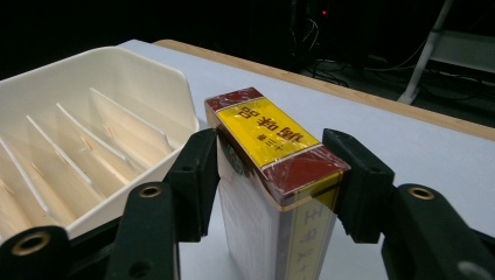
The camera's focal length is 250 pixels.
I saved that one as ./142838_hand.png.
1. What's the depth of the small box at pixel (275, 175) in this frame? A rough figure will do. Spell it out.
seventy-two millimetres
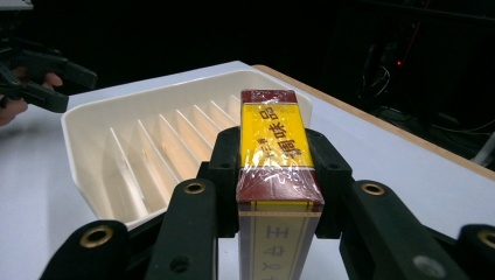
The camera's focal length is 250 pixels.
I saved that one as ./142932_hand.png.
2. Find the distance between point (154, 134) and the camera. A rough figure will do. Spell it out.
three hundred fourteen millimetres
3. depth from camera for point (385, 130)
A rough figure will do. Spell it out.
four hundred eight millimetres
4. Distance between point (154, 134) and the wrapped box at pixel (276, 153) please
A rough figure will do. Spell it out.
two hundred sixty-two millimetres
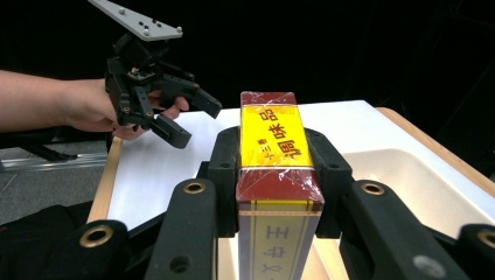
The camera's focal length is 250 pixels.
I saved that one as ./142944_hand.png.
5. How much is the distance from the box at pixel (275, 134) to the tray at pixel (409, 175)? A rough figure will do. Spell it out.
two hundred forty-six millimetres
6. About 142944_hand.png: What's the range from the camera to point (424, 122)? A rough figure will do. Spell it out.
one thousand two hundred ninety-nine millimetres
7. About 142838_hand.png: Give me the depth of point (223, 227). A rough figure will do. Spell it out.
one hundred ninety-five millimetres
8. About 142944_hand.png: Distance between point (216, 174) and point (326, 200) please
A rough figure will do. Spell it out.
thirty-four millimetres
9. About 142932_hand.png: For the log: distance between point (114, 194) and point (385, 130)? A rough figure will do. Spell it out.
four hundred millimetres
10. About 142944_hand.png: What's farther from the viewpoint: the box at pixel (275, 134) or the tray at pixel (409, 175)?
the tray
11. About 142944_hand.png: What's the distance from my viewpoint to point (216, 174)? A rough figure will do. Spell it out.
seventy-six millimetres
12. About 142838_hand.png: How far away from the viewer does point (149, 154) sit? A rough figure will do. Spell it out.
two hundred twenty-three millimetres
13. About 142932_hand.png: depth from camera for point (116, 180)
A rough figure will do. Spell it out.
two hundred ninety-six millimetres
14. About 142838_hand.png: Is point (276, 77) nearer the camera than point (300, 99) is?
no
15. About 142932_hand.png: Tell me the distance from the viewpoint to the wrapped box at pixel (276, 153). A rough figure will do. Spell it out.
eighty-four millimetres
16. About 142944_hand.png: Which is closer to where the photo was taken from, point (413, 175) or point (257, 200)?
point (257, 200)
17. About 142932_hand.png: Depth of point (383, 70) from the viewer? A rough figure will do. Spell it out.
one thousand seven hundred fifty-six millimetres
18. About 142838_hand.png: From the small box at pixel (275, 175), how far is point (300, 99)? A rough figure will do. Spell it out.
two hundred sixty-four millimetres
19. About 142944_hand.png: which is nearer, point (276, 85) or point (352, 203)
point (352, 203)
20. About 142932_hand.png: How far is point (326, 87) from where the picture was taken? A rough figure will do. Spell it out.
one thousand four hundred eighty-one millimetres
